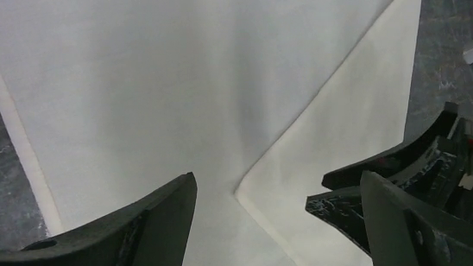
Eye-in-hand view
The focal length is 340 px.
**Question:** How far must I translate sideways so my jaws align with the white garment near (164, 52)?
**Answer:** left 9.9 centimeters

**Question:** Give me the range from the camera to the white garment near (164, 52).
**Answer:** 29.1 centimeters

